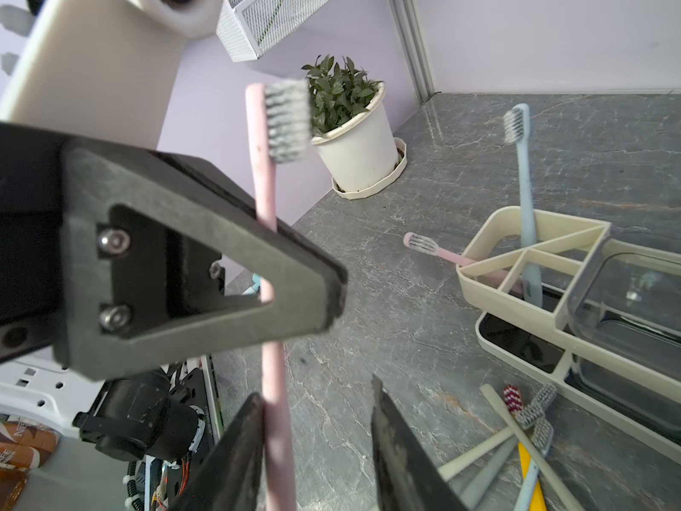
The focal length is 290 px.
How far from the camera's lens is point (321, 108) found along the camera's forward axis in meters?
0.456

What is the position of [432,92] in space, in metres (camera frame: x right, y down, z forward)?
(0.221, -0.373, 0.718)

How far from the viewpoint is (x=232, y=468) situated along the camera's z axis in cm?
6.6

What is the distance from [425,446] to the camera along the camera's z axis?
276 mm

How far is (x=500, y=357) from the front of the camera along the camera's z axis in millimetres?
289

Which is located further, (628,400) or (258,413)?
(628,400)

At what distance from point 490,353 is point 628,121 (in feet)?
1.142

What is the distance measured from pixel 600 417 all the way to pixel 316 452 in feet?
0.822

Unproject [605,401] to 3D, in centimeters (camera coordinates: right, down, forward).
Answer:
(19.4, 10.0, 23.2)

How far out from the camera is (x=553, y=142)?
0.433 metres

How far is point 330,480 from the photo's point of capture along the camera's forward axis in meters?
0.292

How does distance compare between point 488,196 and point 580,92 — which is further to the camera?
point 580,92

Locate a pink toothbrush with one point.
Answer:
(260, 194)

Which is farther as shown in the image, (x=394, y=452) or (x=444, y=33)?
(x=444, y=33)

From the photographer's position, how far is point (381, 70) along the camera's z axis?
25.80 inches

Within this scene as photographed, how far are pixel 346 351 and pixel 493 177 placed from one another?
31.8 centimetres

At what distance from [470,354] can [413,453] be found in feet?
0.868

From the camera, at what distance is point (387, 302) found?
0.391 m
